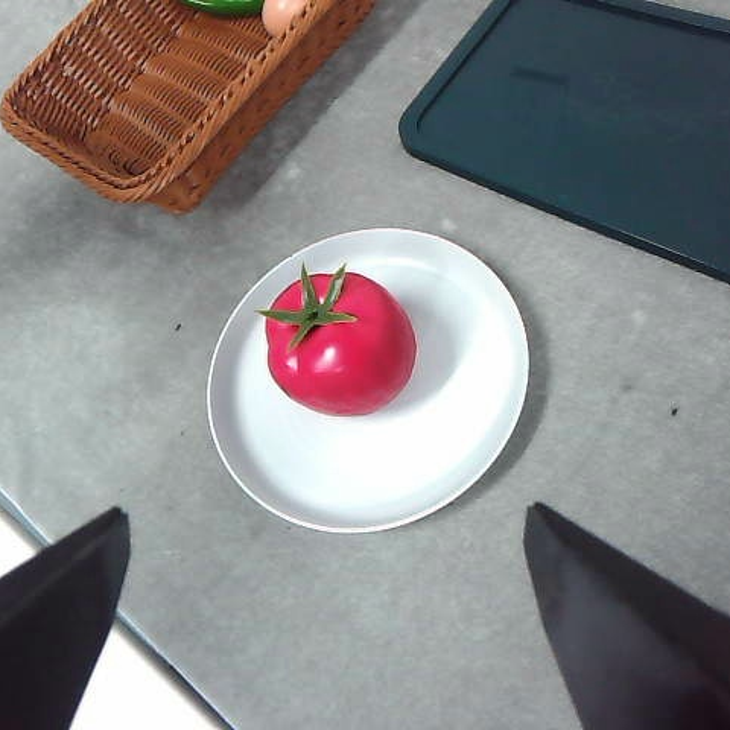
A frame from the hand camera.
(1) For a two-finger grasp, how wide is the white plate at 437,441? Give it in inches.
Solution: Best guess: 7.3 in.
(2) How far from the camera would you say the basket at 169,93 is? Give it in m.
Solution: Its depth is about 0.554 m.
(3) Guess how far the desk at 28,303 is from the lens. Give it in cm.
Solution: 51.3 cm.
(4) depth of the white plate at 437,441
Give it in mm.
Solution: About 370 mm.
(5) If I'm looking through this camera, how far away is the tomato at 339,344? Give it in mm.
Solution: Its depth is about 342 mm.
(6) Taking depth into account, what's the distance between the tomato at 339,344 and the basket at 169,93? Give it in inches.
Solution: Best guess: 12.8 in.
